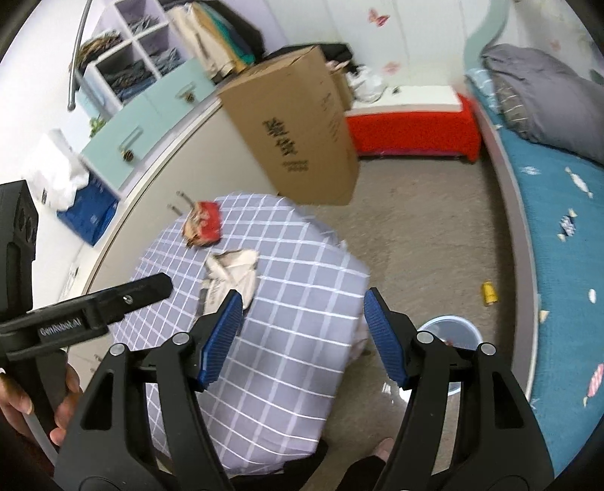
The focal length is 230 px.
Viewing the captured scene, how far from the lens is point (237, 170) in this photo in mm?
1142

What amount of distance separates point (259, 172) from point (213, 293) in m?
1.067

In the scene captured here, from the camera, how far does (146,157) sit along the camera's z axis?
0.794 metres

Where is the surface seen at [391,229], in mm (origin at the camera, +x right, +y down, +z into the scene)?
(438, -22, 1115)

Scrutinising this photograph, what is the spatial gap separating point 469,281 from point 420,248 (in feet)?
0.949

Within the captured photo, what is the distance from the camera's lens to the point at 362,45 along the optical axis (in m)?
1.048

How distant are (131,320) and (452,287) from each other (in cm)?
112.0

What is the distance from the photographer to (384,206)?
121.1 centimetres

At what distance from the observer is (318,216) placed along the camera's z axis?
1343mm

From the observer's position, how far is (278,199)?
0.442 m

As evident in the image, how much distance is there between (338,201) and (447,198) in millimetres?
623

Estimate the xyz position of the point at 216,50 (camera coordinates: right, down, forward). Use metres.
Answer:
(-0.449, -0.936, 0.852)

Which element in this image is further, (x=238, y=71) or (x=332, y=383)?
(x=238, y=71)

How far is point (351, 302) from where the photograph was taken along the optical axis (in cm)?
27.6

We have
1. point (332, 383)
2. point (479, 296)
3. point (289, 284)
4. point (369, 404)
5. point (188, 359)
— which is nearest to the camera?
point (188, 359)

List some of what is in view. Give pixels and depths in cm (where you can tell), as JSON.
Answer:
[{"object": "checked lilac cloth", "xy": [302, 339], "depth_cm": 26.7}, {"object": "cream cabinet", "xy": [181, 167], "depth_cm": 85.1}, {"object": "teal bed", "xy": [559, 226]}, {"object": "crushed red snack packet", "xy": [201, 223], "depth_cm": 43.6}, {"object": "pale blue trash bin", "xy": [451, 332], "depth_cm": 60.4}, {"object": "crumpled newspaper", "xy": [232, 270], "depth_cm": 35.4}]

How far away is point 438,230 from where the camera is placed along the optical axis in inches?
39.54
